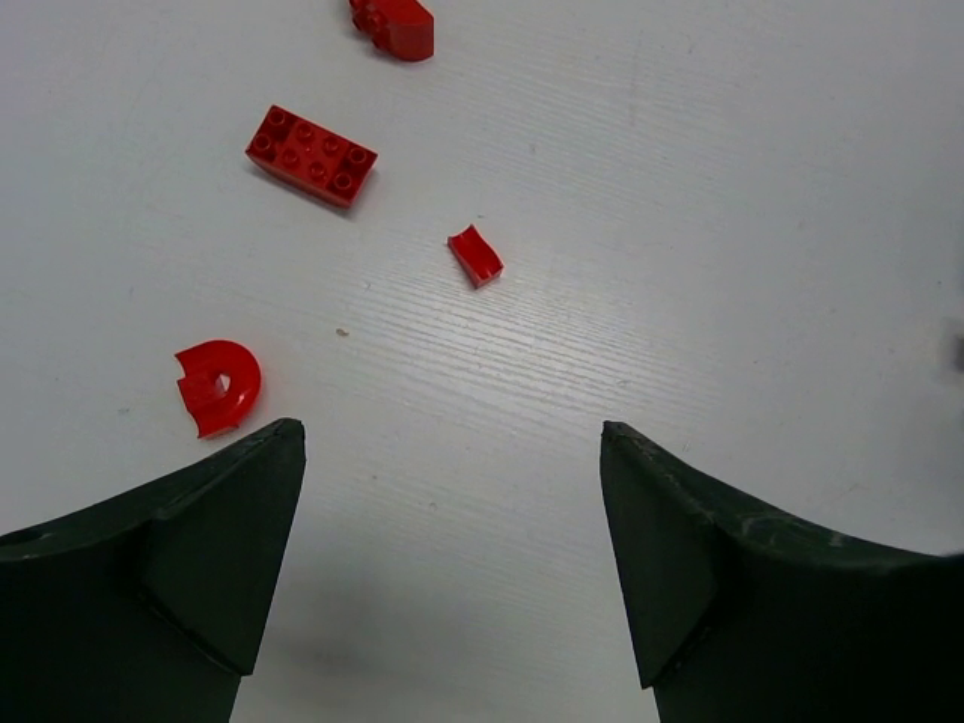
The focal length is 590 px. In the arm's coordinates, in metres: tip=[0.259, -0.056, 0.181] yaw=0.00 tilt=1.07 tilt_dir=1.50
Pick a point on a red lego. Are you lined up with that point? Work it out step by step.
Red lego: at (312, 158)
Spot straight below the gripper: (425, 454)
Gap right in the image: about -0.063 m
Gap up in the image: about 0.155 m
Image right, in the arm's axes = (cos(yaw), sin(yaw)) = (cos(0.00), sin(0.00)) = (1.000, 0.000)
Image up, in the arm's axes = (-sin(yaw), cos(yaw)) = (0.000, 1.000)
Move = gap right * image right + gap up * image up = -0.063 * (1.000, 0.000) + 0.155 * (0.000, 1.000) = (-0.063, 0.155) m
New position = tip + move = (0.259, -0.056) + (-0.063, 0.155) = (0.196, 0.099) m
Distance to move = sqrt((-0.063)^2 + 0.155^2) = 0.167 m
Lined up (within 0.02 m)? 0.167 >= 0.02, so no
